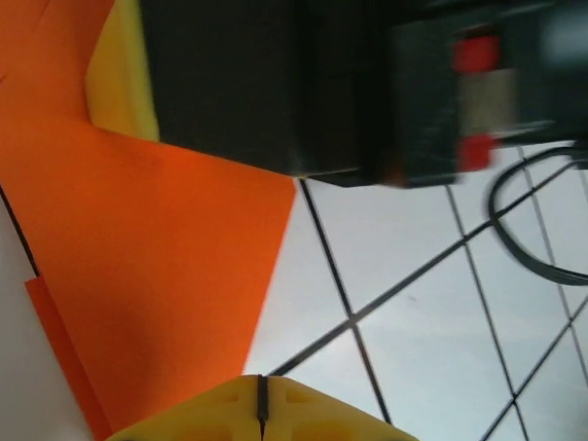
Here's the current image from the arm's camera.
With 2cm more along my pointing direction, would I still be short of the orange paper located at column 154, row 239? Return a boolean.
true
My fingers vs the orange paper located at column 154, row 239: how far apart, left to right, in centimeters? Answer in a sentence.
The left/right gap between the gripper fingers and the orange paper located at column 154, row 239 measures 3.4cm left.
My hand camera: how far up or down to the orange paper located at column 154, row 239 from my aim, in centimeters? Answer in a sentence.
The vertical component of the orange paper located at column 154, row 239's offset from the gripper axis, in the wrist image, is 1.8cm up.
